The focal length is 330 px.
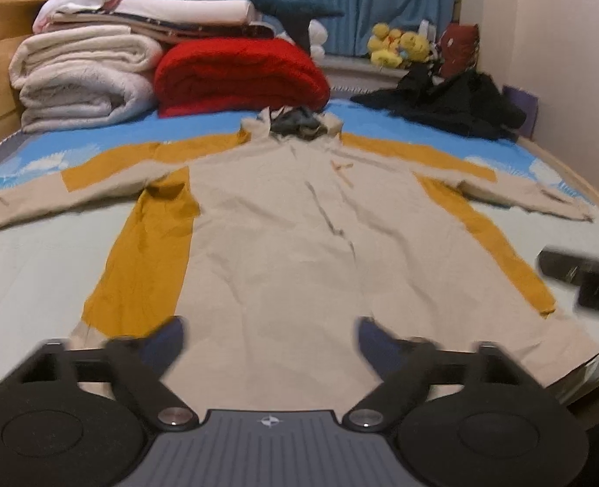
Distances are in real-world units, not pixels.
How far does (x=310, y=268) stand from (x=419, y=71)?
1.308 m

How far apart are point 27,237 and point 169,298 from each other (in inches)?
12.97

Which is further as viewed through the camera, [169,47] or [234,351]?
[169,47]

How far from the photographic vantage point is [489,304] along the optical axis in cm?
34.9

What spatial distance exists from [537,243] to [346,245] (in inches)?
16.18

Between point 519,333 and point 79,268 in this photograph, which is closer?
point 519,333

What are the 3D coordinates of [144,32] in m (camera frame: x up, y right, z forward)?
(0.737, -0.523, 0.853)

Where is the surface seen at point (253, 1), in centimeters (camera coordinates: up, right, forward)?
(90.1, -15.3, 95.1)

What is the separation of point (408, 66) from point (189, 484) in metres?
1.875

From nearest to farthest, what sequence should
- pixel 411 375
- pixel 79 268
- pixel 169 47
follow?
pixel 411 375 < pixel 79 268 < pixel 169 47

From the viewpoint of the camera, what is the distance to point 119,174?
536mm

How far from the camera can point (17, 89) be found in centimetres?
80.6

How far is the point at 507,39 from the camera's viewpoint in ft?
4.186

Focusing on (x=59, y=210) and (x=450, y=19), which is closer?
(x=59, y=210)

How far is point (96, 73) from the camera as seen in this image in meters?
0.803

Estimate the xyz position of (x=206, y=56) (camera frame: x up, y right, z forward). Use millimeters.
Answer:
(580, -278, 854)

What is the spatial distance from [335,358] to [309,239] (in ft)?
0.596

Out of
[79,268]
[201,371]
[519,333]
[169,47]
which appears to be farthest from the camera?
[169,47]

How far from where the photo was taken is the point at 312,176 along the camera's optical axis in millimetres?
603

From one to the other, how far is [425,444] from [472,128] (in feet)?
4.081

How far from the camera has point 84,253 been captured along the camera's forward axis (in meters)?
0.392

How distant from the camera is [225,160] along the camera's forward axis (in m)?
0.620

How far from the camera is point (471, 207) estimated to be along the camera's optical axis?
563mm
